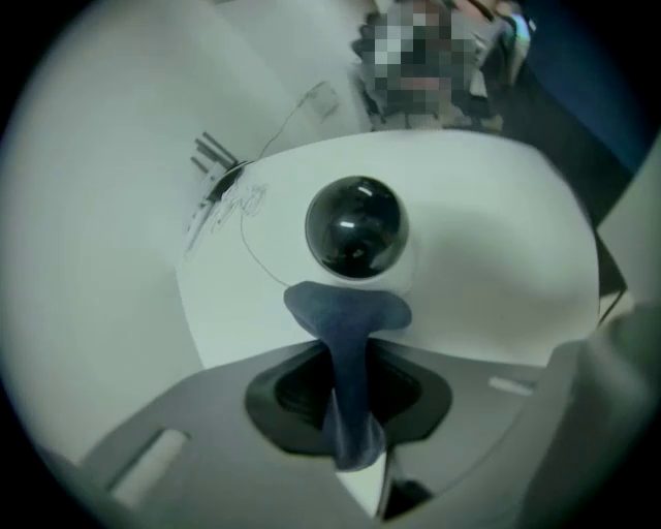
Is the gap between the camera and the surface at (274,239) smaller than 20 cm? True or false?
false
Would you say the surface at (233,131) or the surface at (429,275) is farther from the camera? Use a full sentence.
Of the surface at (233,131) and the surface at (429,275), the one sitting further away is the surface at (233,131).
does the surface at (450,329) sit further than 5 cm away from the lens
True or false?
true
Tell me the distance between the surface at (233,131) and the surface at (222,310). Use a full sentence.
Taking depth into account, the surface at (233,131) and the surface at (222,310) are 91.7 cm apart.
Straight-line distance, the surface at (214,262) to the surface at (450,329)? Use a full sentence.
As the crow flies, the surface at (214,262) to the surface at (450,329) is 48.1 cm.
